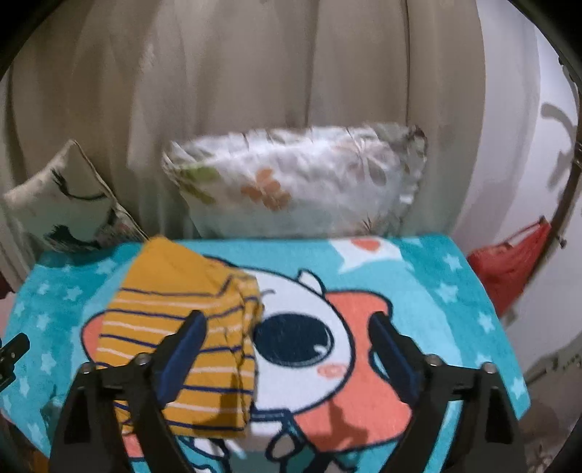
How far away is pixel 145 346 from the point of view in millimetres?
207

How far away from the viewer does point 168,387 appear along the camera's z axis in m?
0.064

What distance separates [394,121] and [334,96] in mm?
129

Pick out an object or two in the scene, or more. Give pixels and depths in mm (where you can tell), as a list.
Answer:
- blanket (455,291): 367 mm
- leaf pillow (291,182): 373 mm
- shirt (175,328)
- curtain (255,73): 282 mm

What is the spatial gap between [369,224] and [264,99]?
329 millimetres

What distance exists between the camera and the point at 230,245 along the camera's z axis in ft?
1.425

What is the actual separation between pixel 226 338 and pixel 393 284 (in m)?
0.308

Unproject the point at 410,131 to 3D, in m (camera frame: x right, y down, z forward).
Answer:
(0.228, -0.218, 0.332)

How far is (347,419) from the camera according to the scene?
0.696 ft

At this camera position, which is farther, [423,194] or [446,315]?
[423,194]

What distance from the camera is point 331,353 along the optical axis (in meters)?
0.284

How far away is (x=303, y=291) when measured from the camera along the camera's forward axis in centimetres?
36.3

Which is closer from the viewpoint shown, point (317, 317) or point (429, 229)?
point (317, 317)

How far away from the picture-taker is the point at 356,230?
0.470 m

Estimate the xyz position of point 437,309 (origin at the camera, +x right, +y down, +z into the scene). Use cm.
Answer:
(27.6, 11.1, 33.6)

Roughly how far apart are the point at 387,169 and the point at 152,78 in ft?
1.506

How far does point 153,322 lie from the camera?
231 mm

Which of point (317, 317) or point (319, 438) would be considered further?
point (317, 317)
